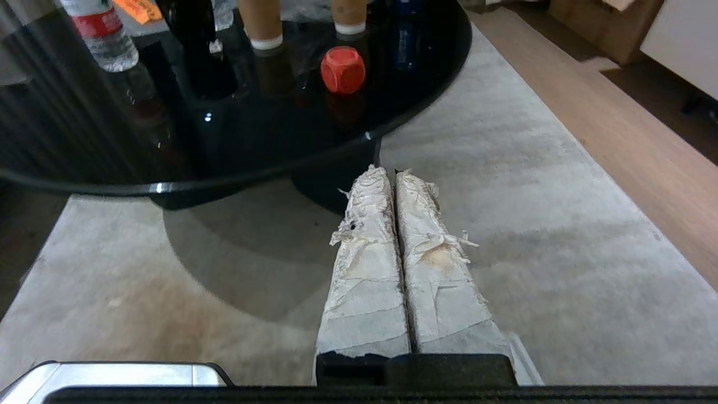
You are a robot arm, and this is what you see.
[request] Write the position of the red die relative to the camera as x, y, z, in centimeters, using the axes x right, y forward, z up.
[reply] (-2.4, 51.3, 20.3)
